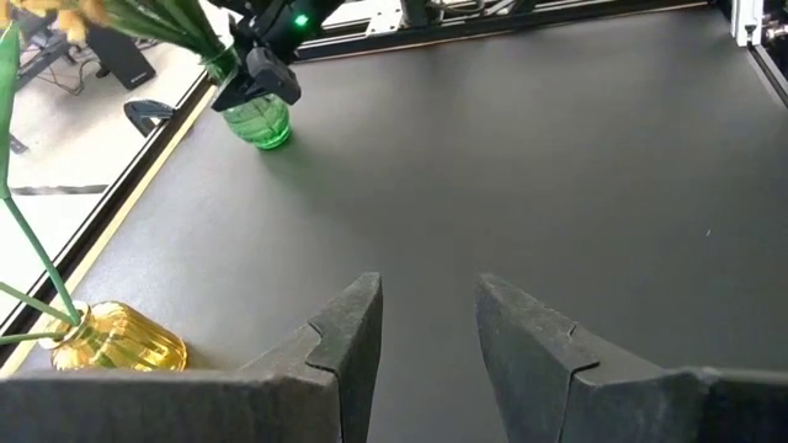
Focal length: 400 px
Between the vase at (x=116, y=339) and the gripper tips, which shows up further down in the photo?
The vase at (x=116, y=339).

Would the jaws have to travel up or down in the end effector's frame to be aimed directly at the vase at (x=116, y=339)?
Down.

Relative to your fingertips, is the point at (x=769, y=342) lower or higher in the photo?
Lower.

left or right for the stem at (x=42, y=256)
Left.

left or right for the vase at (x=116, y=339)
Left.

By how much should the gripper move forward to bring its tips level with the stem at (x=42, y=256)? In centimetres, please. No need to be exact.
18 cm.

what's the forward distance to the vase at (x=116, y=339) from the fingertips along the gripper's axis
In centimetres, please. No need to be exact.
15 cm.

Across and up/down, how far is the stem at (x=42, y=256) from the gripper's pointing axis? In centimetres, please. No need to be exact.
28 cm left, then 7 cm down.

